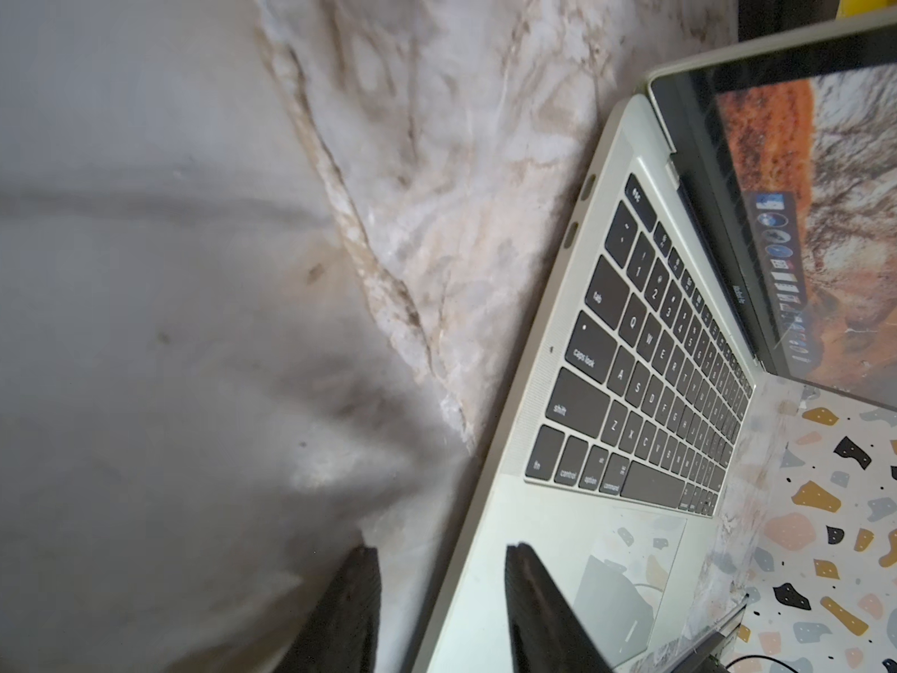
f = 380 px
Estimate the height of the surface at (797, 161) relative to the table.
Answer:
4.2 centimetres
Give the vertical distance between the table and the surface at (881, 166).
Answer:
6.1 centimetres
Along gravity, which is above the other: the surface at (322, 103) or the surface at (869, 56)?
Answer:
the surface at (869, 56)
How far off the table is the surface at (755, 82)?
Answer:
3.5 centimetres
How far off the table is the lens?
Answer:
7.4 centimetres
